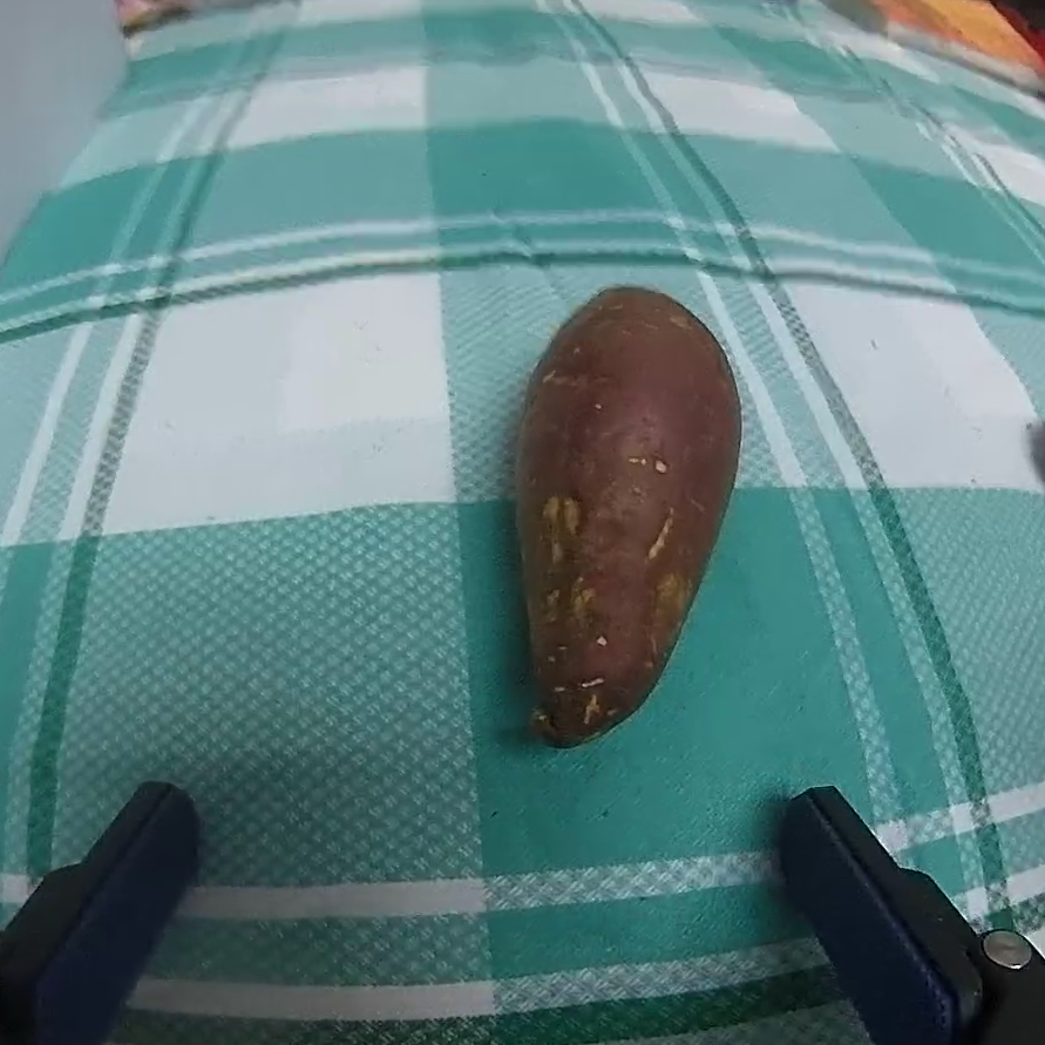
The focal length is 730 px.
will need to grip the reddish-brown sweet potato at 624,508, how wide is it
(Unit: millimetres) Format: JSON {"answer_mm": 33}
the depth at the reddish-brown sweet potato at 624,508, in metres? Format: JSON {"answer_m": 0.103}
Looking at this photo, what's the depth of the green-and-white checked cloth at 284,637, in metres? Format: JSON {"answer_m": 0.122}
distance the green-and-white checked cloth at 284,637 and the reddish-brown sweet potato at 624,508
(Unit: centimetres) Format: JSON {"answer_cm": 6.1}
